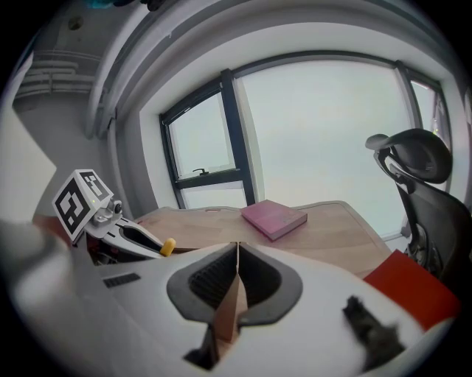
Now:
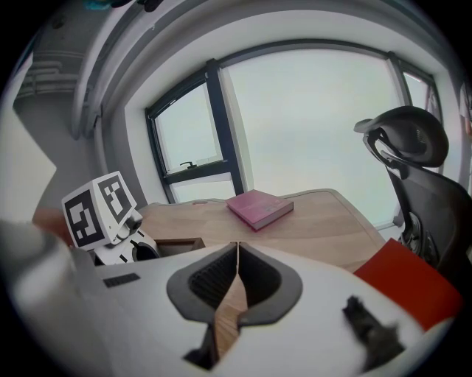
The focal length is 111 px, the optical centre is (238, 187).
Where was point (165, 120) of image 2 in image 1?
[179, 126]
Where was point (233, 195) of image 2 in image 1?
[245, 204]
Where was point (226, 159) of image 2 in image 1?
[238, 167]
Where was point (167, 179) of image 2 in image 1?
[178, 184]
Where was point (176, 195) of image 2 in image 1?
[187, 201]
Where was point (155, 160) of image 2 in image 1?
[168, 165]
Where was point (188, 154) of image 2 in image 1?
[201, 161]
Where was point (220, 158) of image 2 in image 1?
[233, 167]
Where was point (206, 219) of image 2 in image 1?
[220, 227]
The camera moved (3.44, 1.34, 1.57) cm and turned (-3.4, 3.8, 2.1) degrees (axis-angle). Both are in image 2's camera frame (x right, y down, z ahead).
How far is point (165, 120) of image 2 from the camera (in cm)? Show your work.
In image 1: (179, 126)
Lens distortion: too large to triangulate
Depth ≈ 97.3 cm
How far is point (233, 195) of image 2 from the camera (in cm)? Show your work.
In image 1: (245, 204)
Lens distortion: small
Corrected for the turn = (245, 204) rotated by (3.4, -3.8, -2.1) degrees = (238, 197)
Disparity in x = 238 − 233 = 5 px, too small to triangulate
Depth ≈ 100.5 cm
